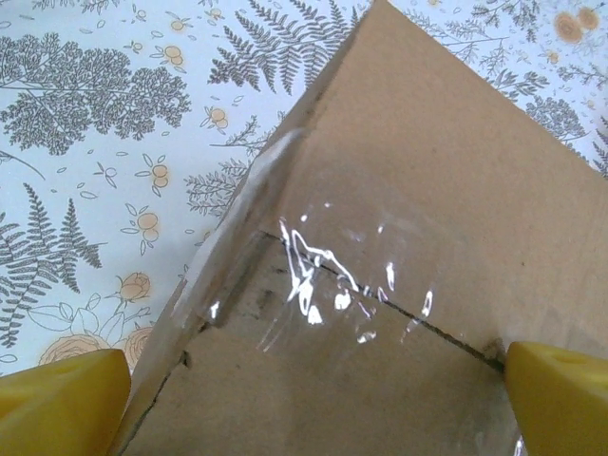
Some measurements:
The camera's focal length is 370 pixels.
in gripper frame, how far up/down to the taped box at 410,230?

up by 1.1 in

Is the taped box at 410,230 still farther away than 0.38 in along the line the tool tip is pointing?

yes

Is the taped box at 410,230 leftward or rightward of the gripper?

right

